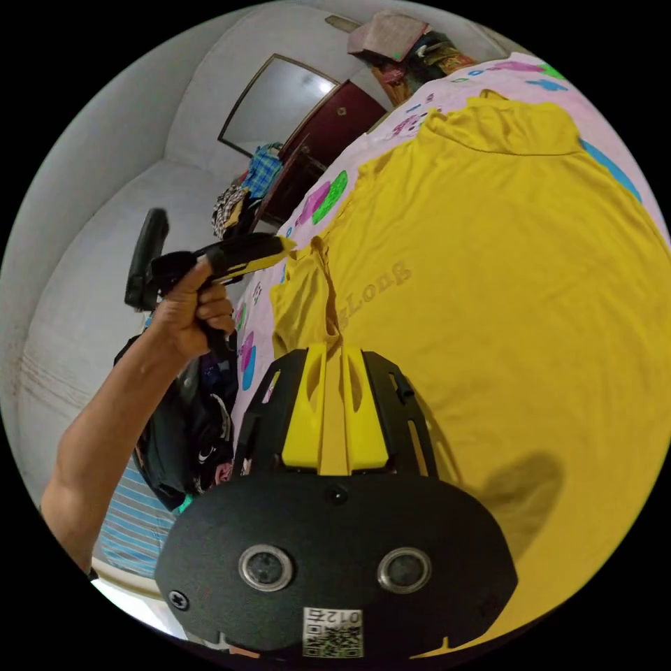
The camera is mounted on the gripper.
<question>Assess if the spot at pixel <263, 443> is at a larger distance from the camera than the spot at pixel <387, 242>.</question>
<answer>no</answer>
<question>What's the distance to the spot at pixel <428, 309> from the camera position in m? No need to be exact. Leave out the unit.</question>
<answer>0.14</answer>
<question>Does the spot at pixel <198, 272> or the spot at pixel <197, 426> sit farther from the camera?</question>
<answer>spot at pixel <197, 426></answer>
